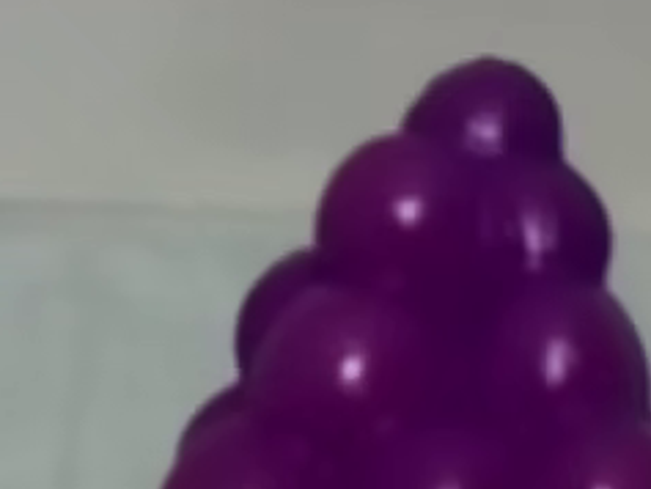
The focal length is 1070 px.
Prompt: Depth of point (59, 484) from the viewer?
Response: about 43.1 cm

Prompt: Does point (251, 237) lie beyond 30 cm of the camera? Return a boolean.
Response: true

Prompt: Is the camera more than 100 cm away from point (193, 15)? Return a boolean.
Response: false

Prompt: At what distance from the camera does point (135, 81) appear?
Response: about 46.1 cm

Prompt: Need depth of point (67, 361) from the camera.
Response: about 46.4 cm

